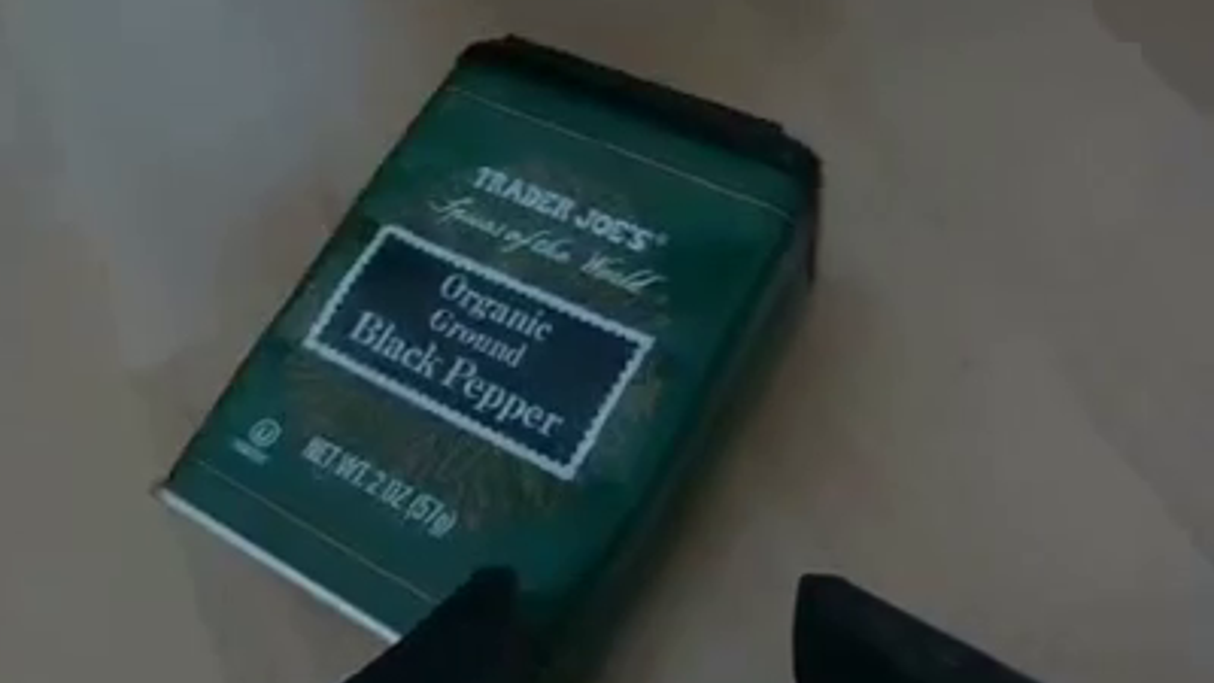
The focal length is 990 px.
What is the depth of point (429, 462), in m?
0.119
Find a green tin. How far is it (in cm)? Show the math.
Location: (468, 423)
Edges: (355, 620), (657, 87)
Span in the image = √((657 − 355)² + (620 − 87)²) = 613 px
Actual span ≈ 8.0 cm
Depth = focal length × actual span / span in the image = 990 × 8.0 / 613 = 12.9 cm
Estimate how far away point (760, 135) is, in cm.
12.8
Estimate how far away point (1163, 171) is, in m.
0.144
